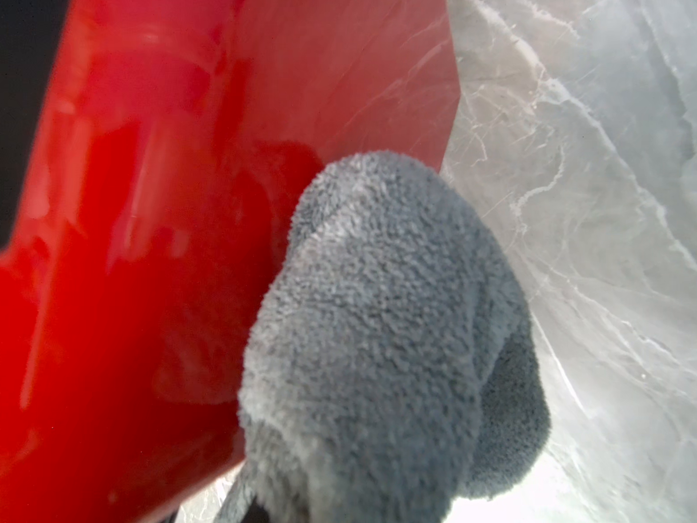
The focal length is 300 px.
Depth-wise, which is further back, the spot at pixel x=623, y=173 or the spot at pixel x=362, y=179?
It's the spot at pixel x=623, y=173.
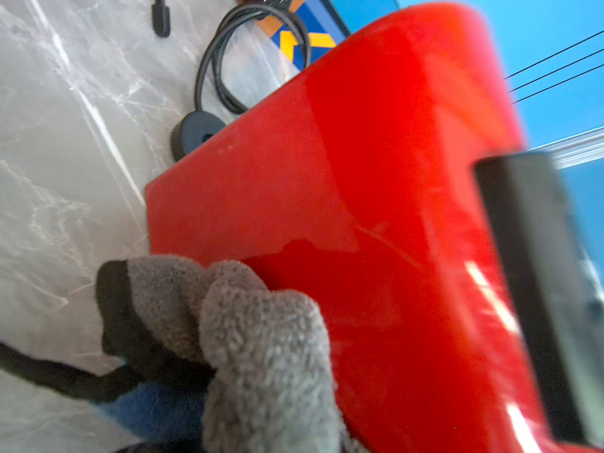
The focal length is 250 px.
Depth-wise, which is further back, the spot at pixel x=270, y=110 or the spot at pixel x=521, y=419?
It's the spot at pixel x=270, y=110.
